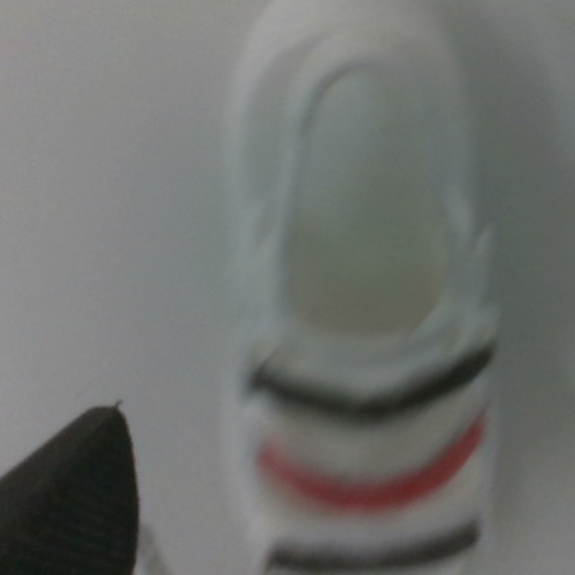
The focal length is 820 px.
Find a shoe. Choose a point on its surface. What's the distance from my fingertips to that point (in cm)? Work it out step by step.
Where the fingertips would meet: pixel (393, 450), depth ≈ 11.9 cm
Shoe: pixel (361, 410), depth ≈ 16.2 cm
Ahead = object depth − fingertip depth = 16.2 − 11.9 = 4.3 cm
Right of the fingertips ≈ -0.5 cm
Down from the fingertips ≈ 0.3 cm
Distance = √(ahead² + right² + down²) = √(4.3² + (-0.5)² + 0.3²) = 4.3 cm
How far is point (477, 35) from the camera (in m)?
0.172
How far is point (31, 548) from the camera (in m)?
0.086
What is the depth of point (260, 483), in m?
0.168
